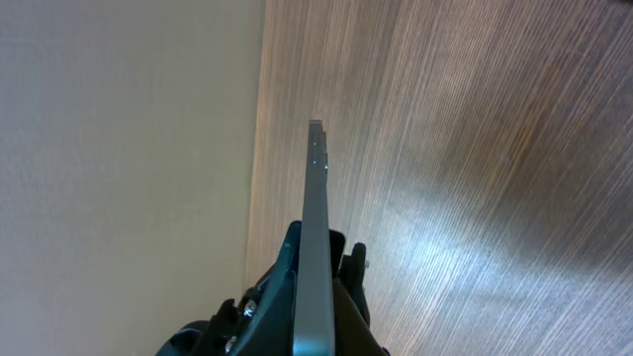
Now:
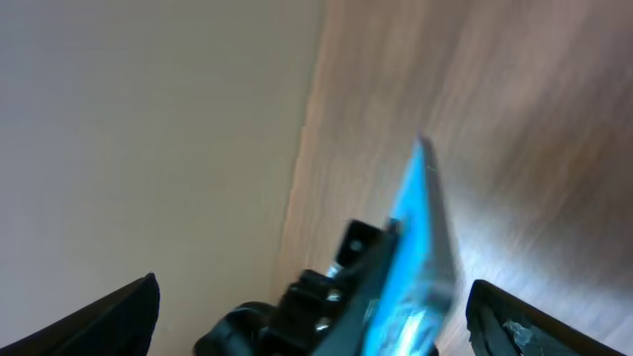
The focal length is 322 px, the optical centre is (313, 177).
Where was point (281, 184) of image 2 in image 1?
[239, 193]
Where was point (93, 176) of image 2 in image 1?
[20, 207]
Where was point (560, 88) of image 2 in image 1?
[491, 71]
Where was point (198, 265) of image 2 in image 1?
[159, 288]
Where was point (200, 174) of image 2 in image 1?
[147, 192]
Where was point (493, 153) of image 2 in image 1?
[437, 142]
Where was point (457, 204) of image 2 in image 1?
[410, 197]
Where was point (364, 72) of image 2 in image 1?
[307, 70]
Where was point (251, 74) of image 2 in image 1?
[191, 82]
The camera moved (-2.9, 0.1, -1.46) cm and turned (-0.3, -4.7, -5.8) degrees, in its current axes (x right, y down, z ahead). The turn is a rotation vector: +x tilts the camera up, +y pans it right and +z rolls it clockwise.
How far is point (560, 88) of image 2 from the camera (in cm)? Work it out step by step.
In image 1: (491, 71)
Lens distortion: small
Corrected for the turn = (491, 71) rotated by (0.3, 4.7, 5.8) degrees = (538, 84)
Parallax in x = 538 - 560 = -22 px
Pixels from centre = 538 - 313 = 225 px
Depth = (focal length * move right - pixels from centre * move ahead) / parallax = (322 * (-2.9) - 225 * (-1.46)) / (-22) = (-933.8 - (-328.5)) / (-22) = -605.3 / (-22) = 27.5 cm
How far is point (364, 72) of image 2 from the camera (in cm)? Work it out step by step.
In image 1: (307, 70)
Lens distortion: small
Corrected for the turn = (307, 70) rotated by (0.3, 4.7, 5.8) degrees = (344, 69)
Parallax in x = 344 - 364 = -20 px
Pixels from centre = 344 - 313 = 31 px
Depth = (focal length * move right - pixels from centre * move ahead) / parallax = (322 * (-2.9) - 31 * (-1.46)) / (-20) = (-933.8 - (-45.26)) / (-20) = -888.54 / (-20) = 44.4 cm
